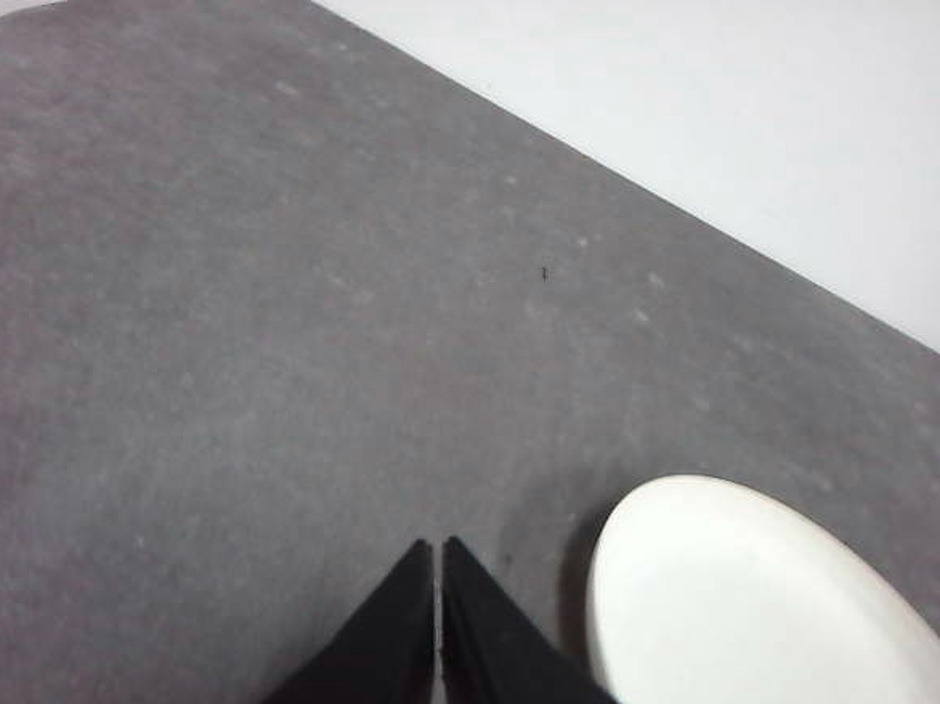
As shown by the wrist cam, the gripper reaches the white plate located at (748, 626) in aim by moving down.
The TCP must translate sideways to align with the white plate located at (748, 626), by 13 centimeters to the right.
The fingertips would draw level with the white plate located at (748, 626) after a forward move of 16 centimeters.
